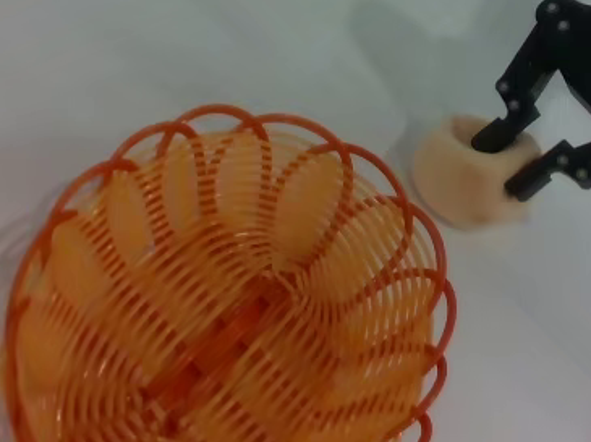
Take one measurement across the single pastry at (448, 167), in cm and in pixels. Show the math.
Real size ≈ 4.5 cm
Endpoints: (413, 158), (506, 182)
Size in the image = √((506 − 413)² + (182 − 158)²) = 96 px
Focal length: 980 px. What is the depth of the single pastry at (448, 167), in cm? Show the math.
Depth = focal length × real size / size in the image = 980 × 4.5 / 96 = 45.9 cm
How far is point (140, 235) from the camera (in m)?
0.341
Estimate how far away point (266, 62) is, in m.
0.472
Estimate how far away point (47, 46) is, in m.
0.409
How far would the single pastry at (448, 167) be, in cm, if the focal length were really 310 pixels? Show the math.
Depth = focal length × real size / size in the image = 310 × 4.5 / 96 = 14.5 cm
